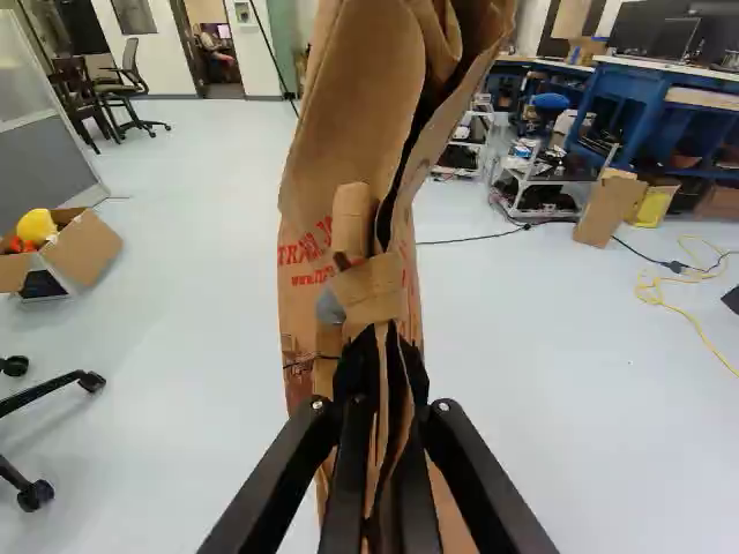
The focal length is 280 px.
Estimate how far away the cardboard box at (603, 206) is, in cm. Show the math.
Real size ~ 25.1 cm
Edge pixels: (588, 199), (625, 217)
Apparent size = sqrt((625 - 588)**2 + (217 - 199)**2) = 41 px
Depth = focal length * real size / apparent size = 280 * 25.1 / 41 = 171.4 cm
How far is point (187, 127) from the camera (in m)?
4.016
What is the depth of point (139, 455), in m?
0.880
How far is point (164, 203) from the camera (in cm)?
219.7
